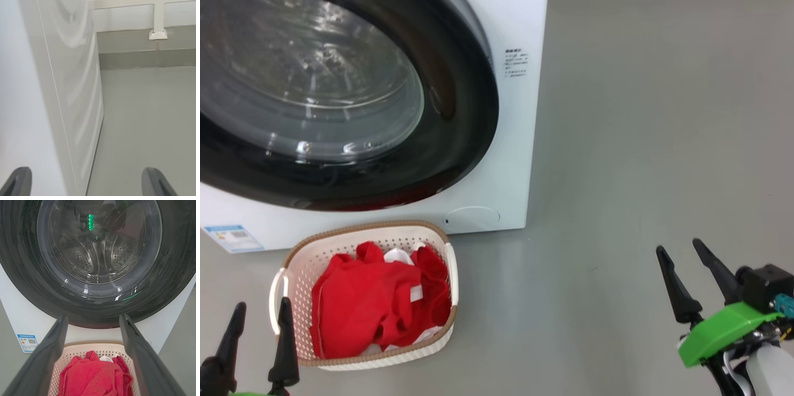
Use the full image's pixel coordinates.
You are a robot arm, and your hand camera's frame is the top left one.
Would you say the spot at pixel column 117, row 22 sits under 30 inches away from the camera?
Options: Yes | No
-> No
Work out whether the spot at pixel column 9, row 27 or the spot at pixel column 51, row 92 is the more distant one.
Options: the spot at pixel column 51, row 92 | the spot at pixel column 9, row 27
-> the spot at pixel column 51, row 92
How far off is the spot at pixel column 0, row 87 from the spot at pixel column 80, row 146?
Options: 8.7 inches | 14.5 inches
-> 8.7 inches
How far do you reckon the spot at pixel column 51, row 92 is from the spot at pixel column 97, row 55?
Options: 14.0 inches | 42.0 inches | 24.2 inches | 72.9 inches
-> 14.0 inches
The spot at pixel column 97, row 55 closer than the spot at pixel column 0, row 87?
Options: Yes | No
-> No
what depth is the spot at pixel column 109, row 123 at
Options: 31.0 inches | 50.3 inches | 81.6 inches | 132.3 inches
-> 31.0 inches
